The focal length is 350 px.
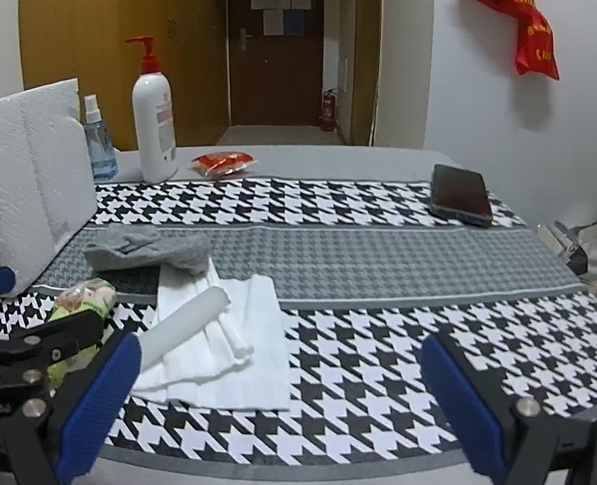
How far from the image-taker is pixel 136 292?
0.253 m

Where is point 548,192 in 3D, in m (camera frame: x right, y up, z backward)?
(1.251, 0.240, -1.417)

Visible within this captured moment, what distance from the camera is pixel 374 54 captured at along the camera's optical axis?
2.436m

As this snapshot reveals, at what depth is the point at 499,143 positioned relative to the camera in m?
1.301

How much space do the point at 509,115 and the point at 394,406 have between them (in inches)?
58.97

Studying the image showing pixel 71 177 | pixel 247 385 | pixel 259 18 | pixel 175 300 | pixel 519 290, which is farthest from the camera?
pixel 259 18

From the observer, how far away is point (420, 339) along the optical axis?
0.723ft

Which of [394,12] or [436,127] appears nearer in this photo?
[436,127]

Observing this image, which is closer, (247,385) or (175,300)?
(247,385)

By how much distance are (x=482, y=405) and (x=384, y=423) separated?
113 millimetres

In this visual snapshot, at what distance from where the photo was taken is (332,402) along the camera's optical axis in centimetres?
18.0

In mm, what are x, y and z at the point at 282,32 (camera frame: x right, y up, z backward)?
(-150, 2258, -3293)

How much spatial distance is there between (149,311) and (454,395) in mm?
215

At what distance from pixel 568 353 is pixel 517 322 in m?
0.051

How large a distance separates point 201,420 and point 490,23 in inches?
60.23

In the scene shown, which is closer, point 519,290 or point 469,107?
point 519,290

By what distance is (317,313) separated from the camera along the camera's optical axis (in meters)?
0.243

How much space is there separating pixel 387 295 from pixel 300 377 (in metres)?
0.099

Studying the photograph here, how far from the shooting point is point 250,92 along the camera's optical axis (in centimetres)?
363.8

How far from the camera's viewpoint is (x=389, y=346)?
21.6 centimetres

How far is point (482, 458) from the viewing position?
64mm

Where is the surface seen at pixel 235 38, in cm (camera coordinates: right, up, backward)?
(-66.5, 221.4, -331.0)

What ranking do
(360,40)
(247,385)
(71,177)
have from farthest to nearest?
1. (360,40)
2. (71,177)
3. (247,385)
